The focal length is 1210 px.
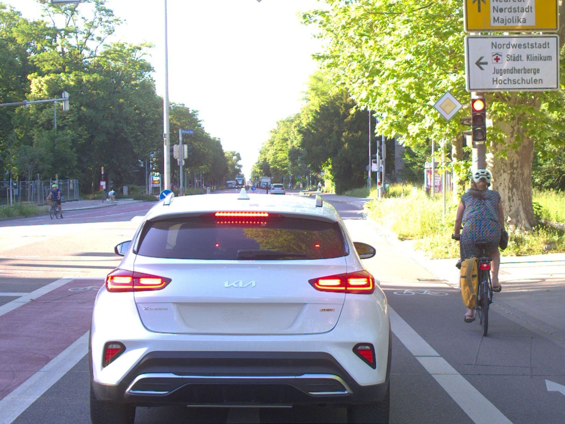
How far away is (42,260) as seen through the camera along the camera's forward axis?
23834 millimetres

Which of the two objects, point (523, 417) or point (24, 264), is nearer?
point (523, 417)

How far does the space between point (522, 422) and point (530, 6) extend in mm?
15891

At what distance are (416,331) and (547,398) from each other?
412 centimetres

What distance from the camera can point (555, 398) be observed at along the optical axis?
907 cm

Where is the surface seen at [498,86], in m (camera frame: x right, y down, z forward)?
(4.07, -2.35, 22.71)

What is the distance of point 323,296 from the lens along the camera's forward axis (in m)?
6.79

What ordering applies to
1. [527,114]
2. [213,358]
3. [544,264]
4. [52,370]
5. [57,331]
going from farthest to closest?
1. [527,114]
2. [544,264]
3. [57,331]
4. [52,370]
5. [213,358]

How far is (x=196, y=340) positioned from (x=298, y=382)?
61 cm

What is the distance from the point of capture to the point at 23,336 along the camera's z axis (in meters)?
12.4

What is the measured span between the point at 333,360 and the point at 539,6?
17377 mm

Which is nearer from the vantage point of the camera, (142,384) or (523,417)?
(142,384)

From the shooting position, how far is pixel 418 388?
31.3 ft

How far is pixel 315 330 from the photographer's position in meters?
6.76

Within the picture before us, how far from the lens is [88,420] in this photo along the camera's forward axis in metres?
7.06

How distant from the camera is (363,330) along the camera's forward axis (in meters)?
6.84

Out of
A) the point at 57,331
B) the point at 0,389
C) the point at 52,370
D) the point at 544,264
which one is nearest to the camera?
the point at 0,389

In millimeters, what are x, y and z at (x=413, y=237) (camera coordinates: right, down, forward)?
(3563, 699, 32854)

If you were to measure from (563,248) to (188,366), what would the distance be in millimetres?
19548

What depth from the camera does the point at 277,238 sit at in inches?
272

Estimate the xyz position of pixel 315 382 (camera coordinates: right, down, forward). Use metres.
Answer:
(0.18, 0.94, 6.71)

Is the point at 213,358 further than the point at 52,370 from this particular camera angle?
No

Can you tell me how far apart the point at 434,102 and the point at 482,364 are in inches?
559
